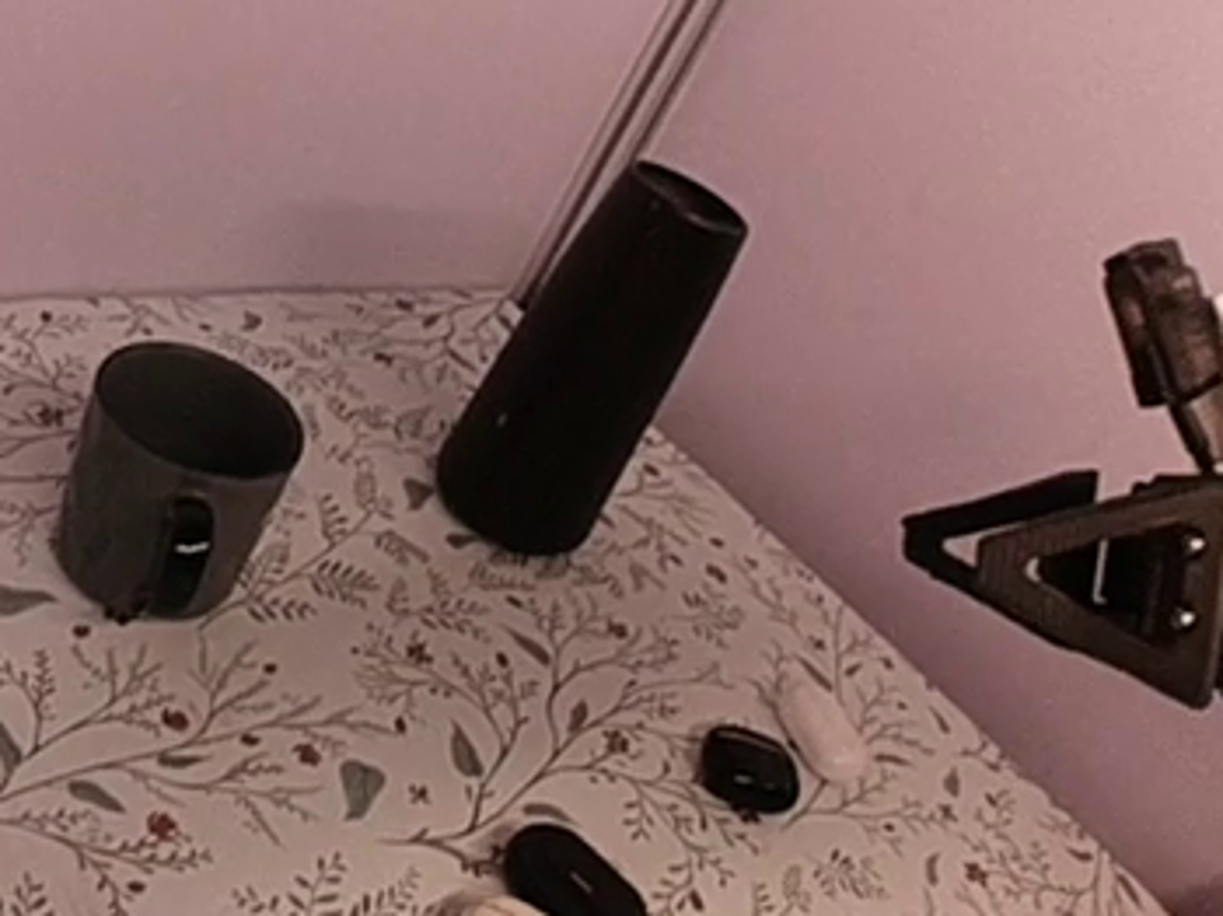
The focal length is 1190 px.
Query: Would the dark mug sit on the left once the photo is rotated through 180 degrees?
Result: No
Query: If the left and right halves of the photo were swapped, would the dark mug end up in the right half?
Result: Yes
